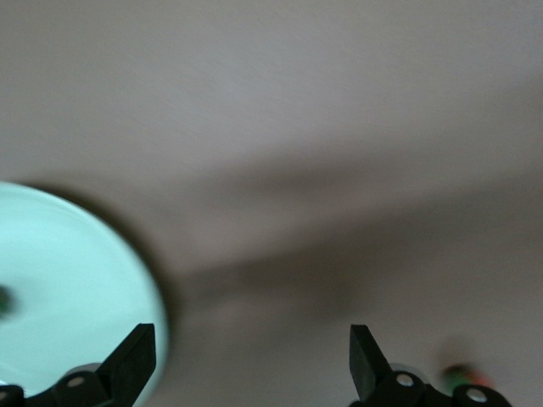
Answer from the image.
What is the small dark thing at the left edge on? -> The plate
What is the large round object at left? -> A light teal plate
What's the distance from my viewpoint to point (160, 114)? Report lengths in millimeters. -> 222
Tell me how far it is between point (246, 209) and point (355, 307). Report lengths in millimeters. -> 113
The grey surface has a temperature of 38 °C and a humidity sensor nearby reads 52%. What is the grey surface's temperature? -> 38 °C
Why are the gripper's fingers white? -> They aren't white; they're black.
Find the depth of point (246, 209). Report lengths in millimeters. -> 236
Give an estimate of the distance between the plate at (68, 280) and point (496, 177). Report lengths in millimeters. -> 320
